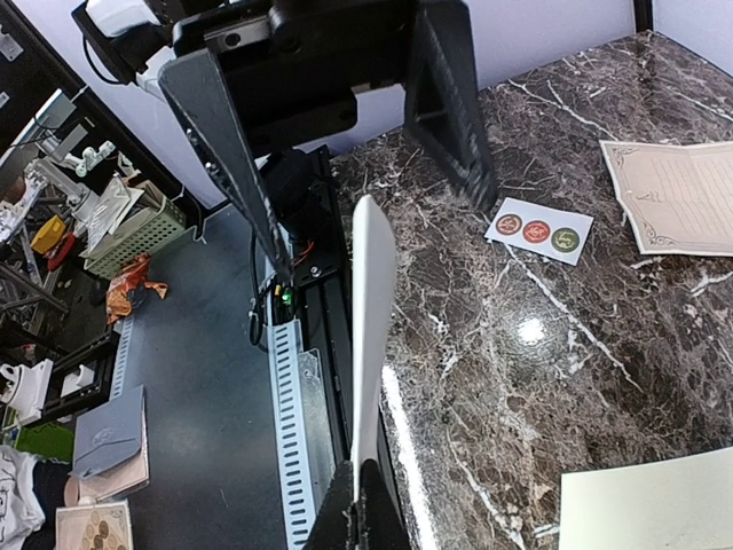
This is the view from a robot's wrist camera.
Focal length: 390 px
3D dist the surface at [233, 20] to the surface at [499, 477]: 36.5cm
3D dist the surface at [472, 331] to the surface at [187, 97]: 34.7cm
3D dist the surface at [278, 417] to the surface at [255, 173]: 37.5cm
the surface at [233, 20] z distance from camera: 12.0cm
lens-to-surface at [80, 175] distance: 97.9cm
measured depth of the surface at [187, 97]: 10.6cm
